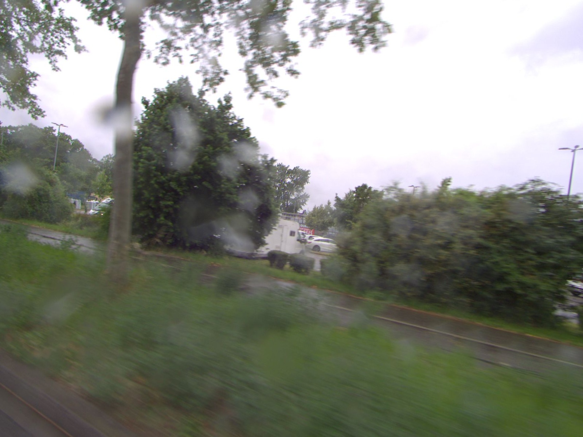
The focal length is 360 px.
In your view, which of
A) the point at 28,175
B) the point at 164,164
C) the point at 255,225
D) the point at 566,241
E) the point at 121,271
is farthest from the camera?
the point at 28,175

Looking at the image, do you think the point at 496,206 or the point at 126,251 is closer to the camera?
the point at 126,251

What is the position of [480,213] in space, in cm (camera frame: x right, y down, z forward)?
(474, -13, 917)

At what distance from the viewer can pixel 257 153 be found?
16982 mm

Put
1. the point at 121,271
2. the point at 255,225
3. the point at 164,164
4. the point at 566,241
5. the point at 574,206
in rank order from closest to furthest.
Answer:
the point at 121,271, the point at 566,241, the point at 574,206, the point at 164,164, the point at 255,225

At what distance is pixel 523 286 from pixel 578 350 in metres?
1.76

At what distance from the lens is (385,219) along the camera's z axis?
34.9 ft

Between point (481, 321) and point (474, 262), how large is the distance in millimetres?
1510

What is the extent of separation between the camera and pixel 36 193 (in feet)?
65.9

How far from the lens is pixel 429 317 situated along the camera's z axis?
26.9 feet

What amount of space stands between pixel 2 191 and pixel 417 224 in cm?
2460

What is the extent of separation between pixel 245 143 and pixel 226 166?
93.1 inches

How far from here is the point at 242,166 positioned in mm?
15610

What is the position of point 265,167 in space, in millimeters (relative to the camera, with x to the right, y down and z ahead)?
(-1127, -2061, 15068)

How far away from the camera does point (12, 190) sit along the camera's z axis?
19.2 meters

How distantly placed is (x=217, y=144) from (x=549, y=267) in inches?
445

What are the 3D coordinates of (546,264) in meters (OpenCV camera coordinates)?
(5.95, 1.04, 8.56)

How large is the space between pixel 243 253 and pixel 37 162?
14.2m

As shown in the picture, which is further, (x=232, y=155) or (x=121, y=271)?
(x=232, y=155)

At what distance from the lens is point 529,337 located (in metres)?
7.75

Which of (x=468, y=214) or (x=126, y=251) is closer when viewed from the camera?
(x=126, y=251)

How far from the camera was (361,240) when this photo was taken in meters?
10.2

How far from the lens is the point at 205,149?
570 inches
